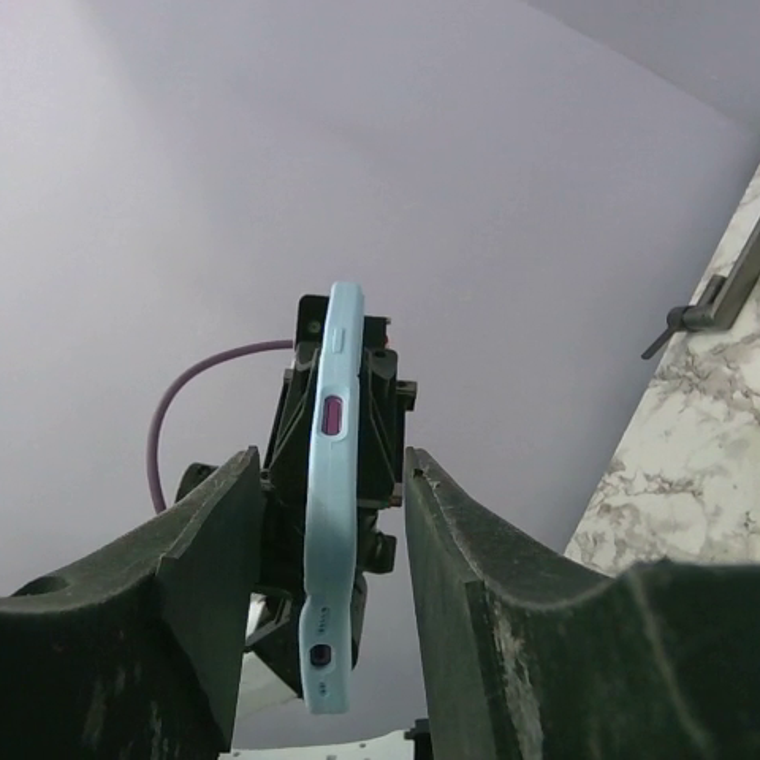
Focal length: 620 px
the light blue phone case at (330, 523) from gripper fingertips (centimeters)	1.4
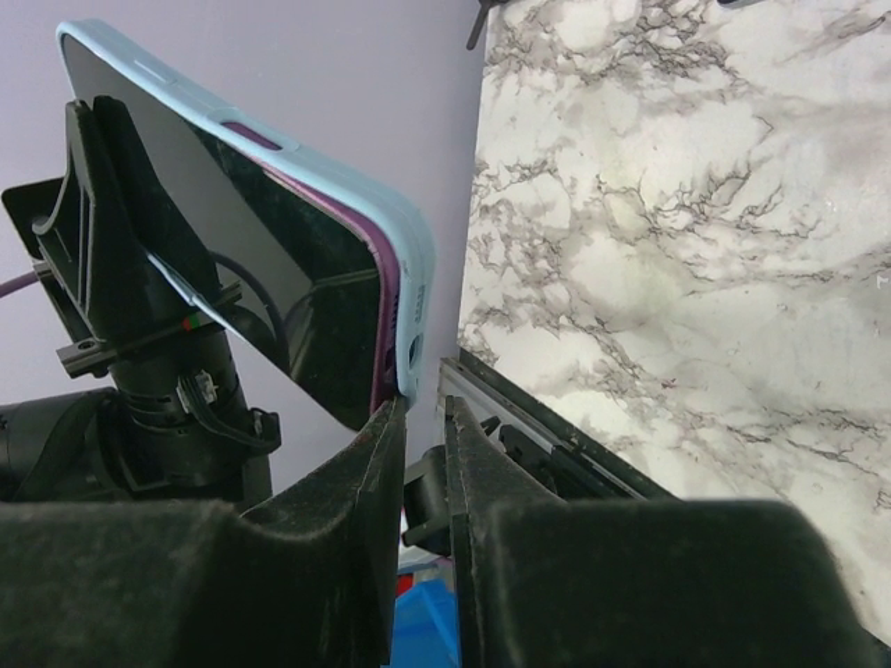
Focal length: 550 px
the light blue phone case at (382, 205) from gripper fingertips (centimeters)	6.1
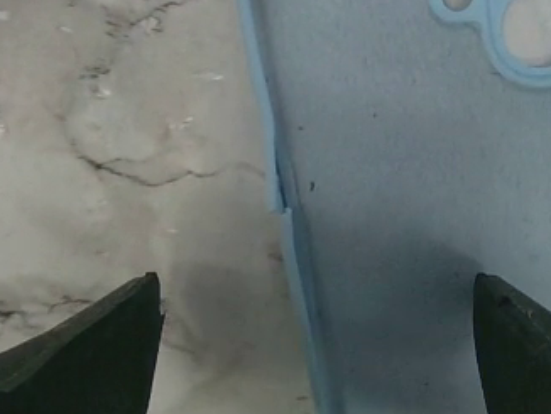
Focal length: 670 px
the blue case at (433, 159) from gripper fingertips (centimeters)	4.0
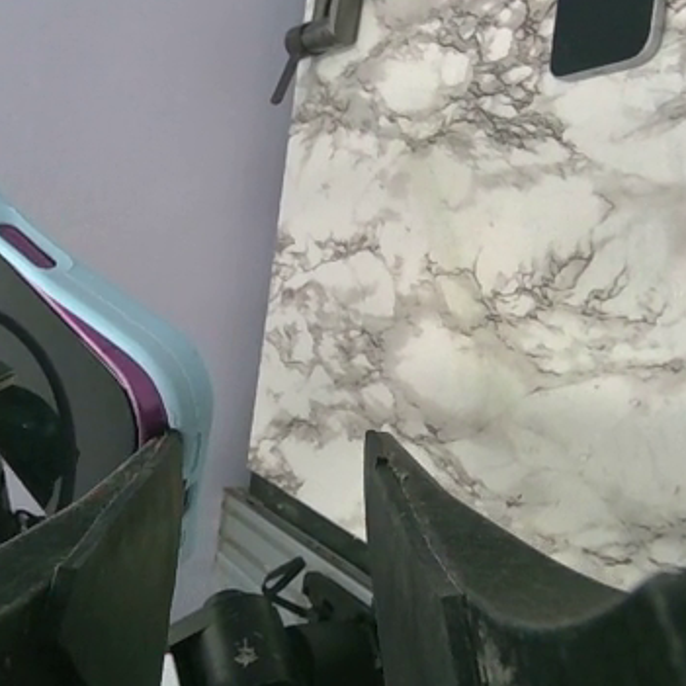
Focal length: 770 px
the light blue phone case at (67, 282) from gripper fingertips (centimeters)	5.3
